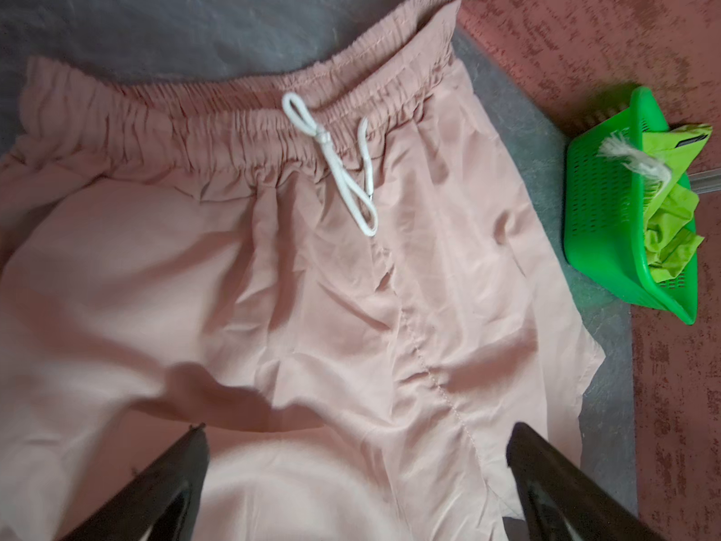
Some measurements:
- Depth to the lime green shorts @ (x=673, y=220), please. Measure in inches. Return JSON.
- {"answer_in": 23.2}
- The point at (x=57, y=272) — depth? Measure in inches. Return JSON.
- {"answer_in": 5.1}
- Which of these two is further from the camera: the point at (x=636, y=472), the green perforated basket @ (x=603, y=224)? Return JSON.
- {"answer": "point at (x=636, y=472)"}
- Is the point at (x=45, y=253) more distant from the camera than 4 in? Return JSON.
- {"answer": true}
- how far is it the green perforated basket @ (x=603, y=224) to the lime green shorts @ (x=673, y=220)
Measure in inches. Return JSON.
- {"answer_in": 13.3}
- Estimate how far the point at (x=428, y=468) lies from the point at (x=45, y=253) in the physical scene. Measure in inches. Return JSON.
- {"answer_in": 10.5}
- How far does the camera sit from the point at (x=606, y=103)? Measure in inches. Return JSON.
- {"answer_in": 18.2}
